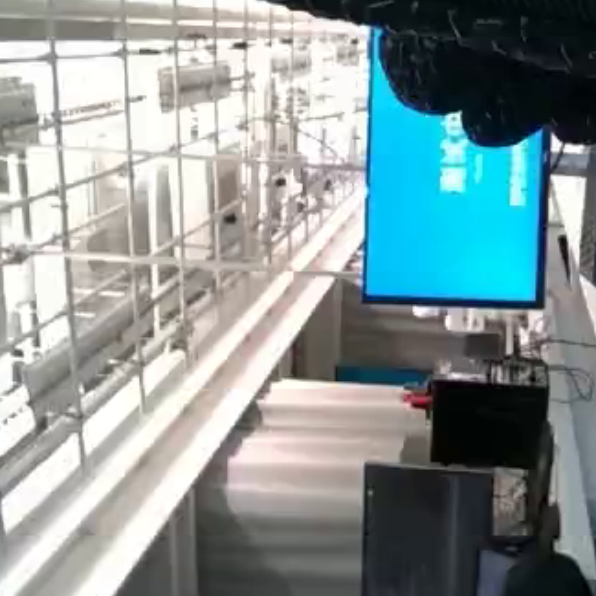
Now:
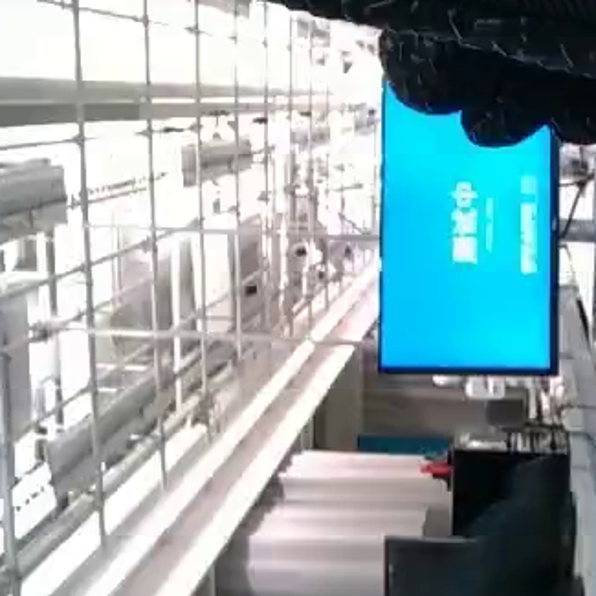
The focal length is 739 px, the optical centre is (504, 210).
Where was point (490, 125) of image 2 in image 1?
on the gripper
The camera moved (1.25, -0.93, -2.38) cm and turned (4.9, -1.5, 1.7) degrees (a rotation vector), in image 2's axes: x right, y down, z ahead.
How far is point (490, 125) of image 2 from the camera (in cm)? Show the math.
Same point in image 1: it moves with the camera, so can't triangulate
Depth by eye ≈ 11.8 cm
